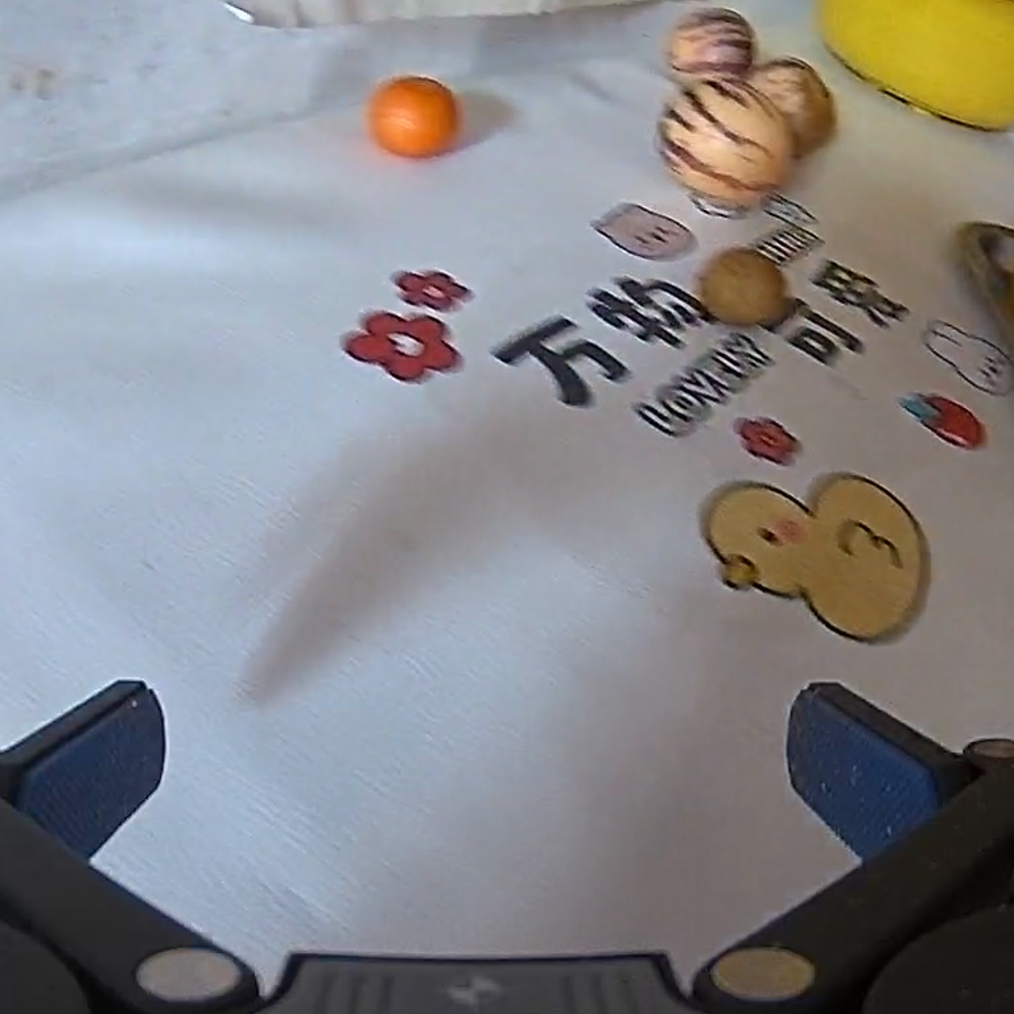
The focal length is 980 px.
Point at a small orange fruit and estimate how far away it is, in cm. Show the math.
Pixel: (411, 112)
Endpoints: (366, 118), (460, 118)
Size in the image = 460 − 366 = 94 px
Actual size ≈ 3.4 cm
Depth = focal length × actual size / size in the image = 980 × 3.4 / 94 = 35.4 cm
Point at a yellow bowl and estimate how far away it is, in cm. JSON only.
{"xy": [982, 58], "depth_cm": 48.5}
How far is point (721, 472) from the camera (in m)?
0.25
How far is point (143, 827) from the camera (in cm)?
15.4
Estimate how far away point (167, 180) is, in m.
0.30
